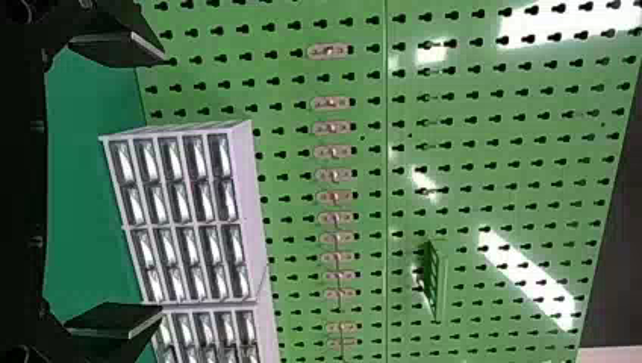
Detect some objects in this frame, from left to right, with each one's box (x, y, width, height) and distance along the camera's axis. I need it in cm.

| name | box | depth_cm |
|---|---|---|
| green pegboard | [138, 0, 504, 363] | 70.2 |
| green metal bracket | [422, 242, 26, 80] | 71.7 |

